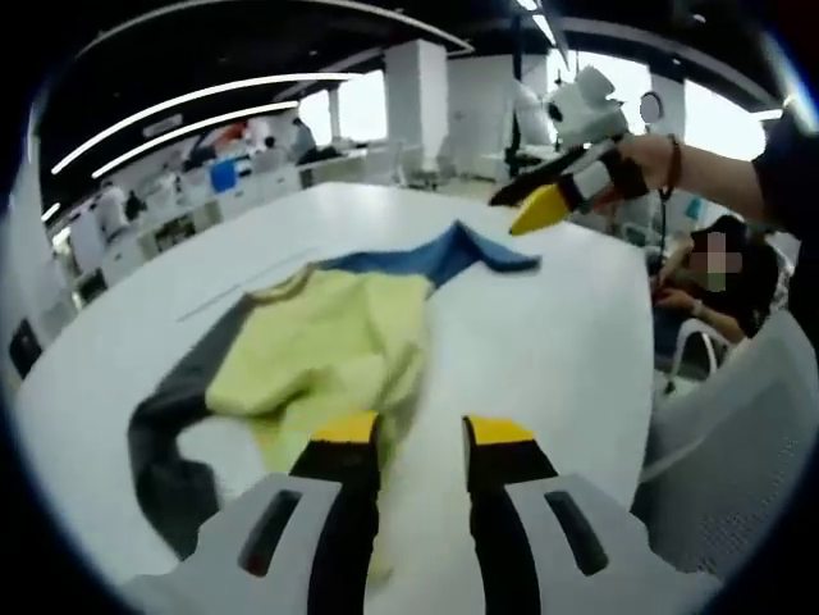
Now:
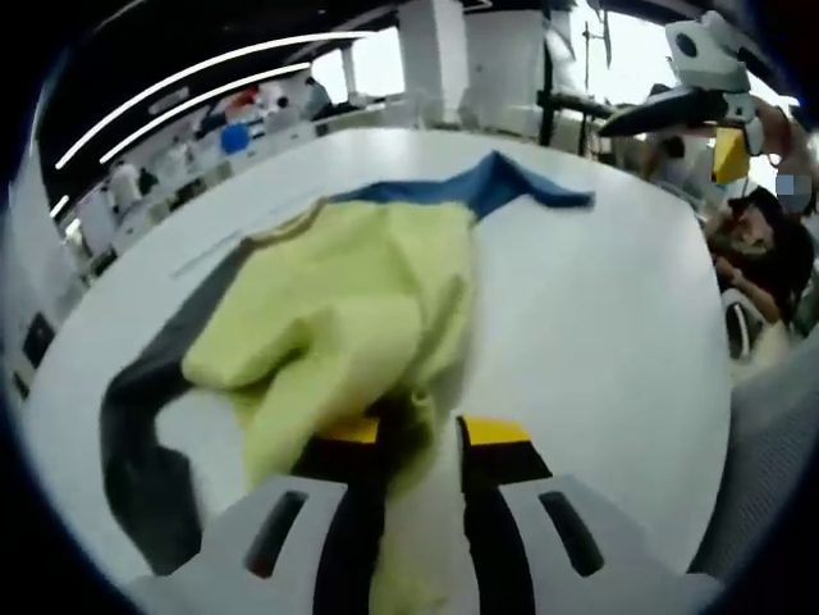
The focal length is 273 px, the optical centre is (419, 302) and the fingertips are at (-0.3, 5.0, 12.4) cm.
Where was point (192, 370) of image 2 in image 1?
[215, 402]
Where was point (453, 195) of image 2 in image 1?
[417, 267]
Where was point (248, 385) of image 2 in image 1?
[264, 414]
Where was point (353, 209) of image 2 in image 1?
[337, 278]
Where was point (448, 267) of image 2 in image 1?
[406, 334]
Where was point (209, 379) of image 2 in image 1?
[230, 409]
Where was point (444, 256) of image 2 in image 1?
[404, 326]
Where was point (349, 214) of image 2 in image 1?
[335, 283]
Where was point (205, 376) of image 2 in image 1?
[226, 406]
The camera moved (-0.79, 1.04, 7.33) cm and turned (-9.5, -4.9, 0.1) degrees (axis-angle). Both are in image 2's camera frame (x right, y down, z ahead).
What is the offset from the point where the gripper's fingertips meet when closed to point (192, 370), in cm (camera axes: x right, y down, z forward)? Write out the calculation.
In image 1: (215, 402)
Lens distortion: large, but it mostly cancels out here
Without the rotation = (215, 402) rotated by (9.5, 4.9, -0.1) degrees = (257, 349)
Parallax in x = 257 - 192 = 65 px
Pixels from centre = 257 - 419 = -162 px
Depth = (focal length · move right - pixels from centre · move ahead) / parallax = (273 · (-0.79) - (-162) · 7.33) / 65 = (-215.67 - (-1187.46)) / 65 = 971.79 / 65 = 15.0 cm
Right of the camera ≈ -17.4 cm
Down from the camera ≈ 5.3 cm
Offset = (right, down, depth) - fingertips = (-17.4, 5.3, 15.0) - (-0.3, 5.0, 12.4) = (-17.1, 0.3, 2.6) cm
If I closed now, would that point be between the fingertips? no
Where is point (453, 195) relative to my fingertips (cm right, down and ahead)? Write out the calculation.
In image 1: (417, 267)
Lens distortion: too large to triangulate
Depth by eye ≈ 29.1 cm
Right of the camera ≈ 3.9 cm
Down from the camera ≈ -12.1 cm
Offset = (right, down, depth) - fingertips = (3.9, -12.1, 29.1) - (-0.3, 5.0, 12.4) = (4.2, -17.1, 16.7) cm
If I closed now, would that point be between the fingertips? no
